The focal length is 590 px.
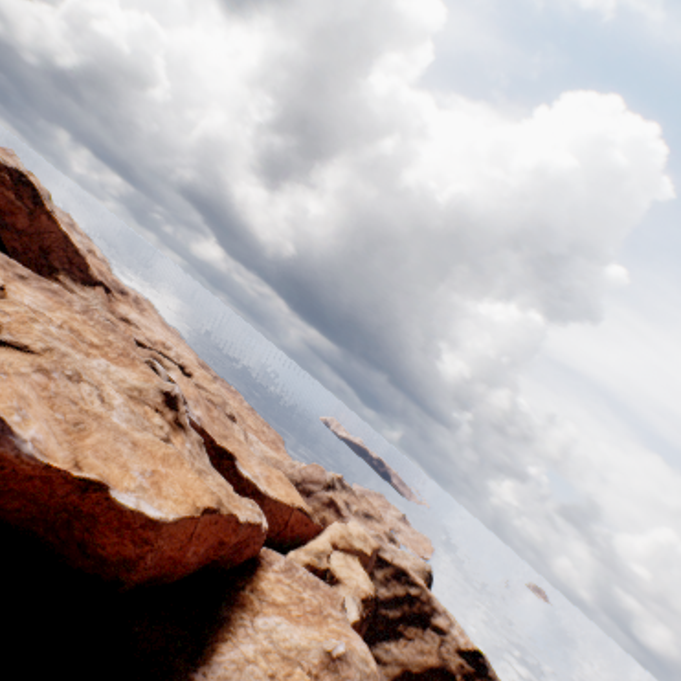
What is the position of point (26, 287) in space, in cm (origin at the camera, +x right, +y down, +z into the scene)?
(-3100, -523, 5370)

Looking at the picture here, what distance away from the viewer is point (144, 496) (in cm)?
3569

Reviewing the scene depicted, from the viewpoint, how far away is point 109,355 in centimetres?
5668

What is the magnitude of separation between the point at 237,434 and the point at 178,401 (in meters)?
22.7

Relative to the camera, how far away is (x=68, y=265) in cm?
7238

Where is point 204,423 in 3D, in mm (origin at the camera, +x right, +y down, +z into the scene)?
(-15991, 9435, 66171)

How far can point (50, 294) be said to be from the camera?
56110 millimetres

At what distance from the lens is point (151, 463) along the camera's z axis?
39238mm

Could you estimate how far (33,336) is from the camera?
129 feet

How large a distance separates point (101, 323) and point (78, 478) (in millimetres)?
33106

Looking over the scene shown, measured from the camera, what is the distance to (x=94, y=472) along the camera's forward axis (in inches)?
1262

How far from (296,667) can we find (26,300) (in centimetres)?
3888

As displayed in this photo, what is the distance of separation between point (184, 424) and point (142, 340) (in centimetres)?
2346

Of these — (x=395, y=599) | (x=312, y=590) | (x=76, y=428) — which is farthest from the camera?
(x=395, y=599)

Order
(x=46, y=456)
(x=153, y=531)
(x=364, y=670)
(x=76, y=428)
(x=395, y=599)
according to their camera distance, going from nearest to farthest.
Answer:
(x=46, y=456) < (x=153, y=531) < (x=76, y=428) < (x=364, y=670) < (x=395, y=599)

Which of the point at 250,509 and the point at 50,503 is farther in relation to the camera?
the point at 250,509

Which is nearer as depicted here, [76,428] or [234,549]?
[76,428]

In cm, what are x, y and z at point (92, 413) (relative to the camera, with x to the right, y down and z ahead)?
(-1777, 521, 3979)

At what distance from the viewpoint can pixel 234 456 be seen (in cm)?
6524

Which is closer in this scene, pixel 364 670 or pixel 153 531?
pixel 153 531

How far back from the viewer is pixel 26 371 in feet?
114

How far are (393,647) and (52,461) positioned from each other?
57.9 m

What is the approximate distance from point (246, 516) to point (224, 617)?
301 inches
